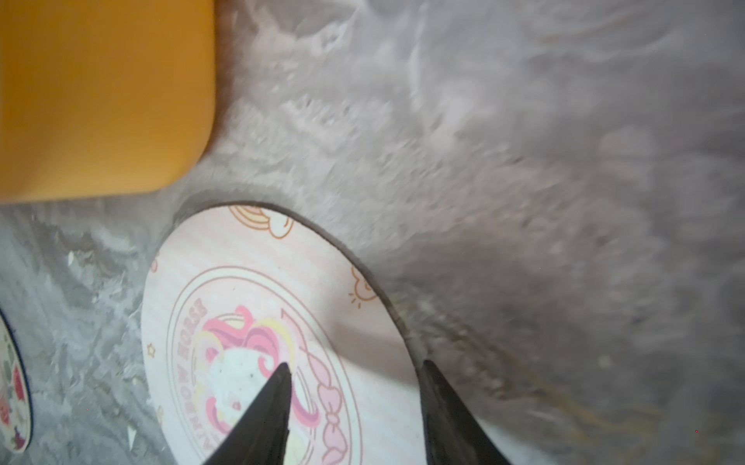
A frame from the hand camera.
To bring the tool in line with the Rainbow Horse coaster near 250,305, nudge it left.
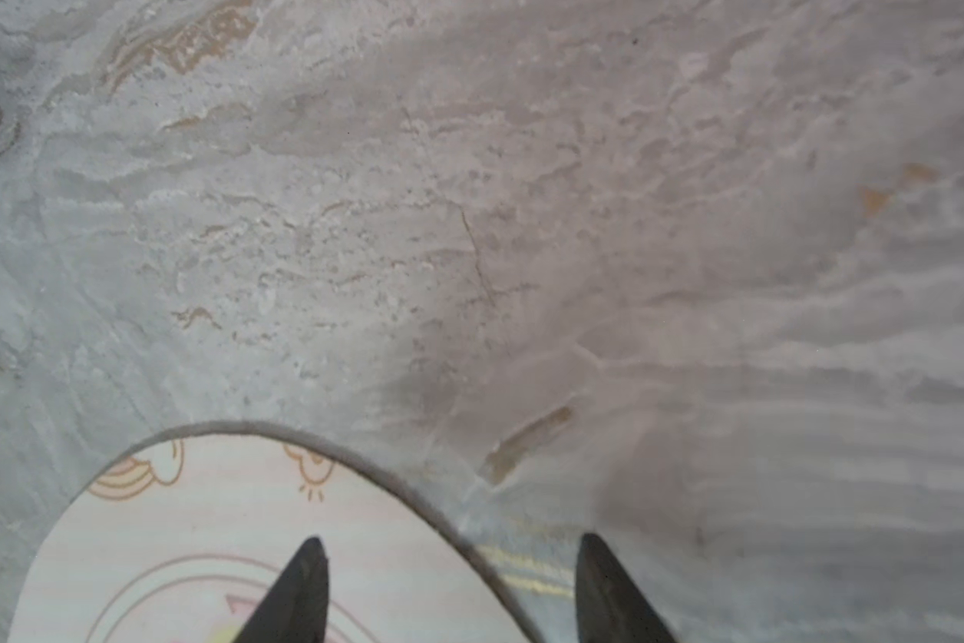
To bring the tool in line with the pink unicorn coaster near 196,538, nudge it left.
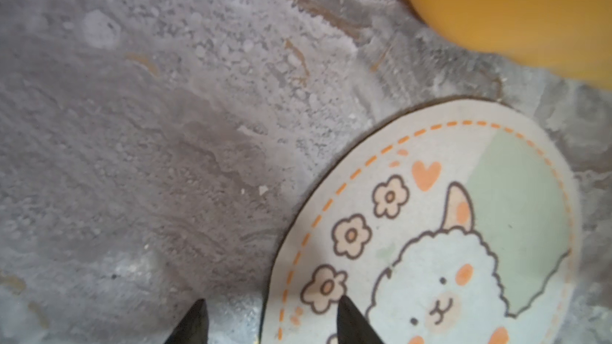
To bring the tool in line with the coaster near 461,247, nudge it right.
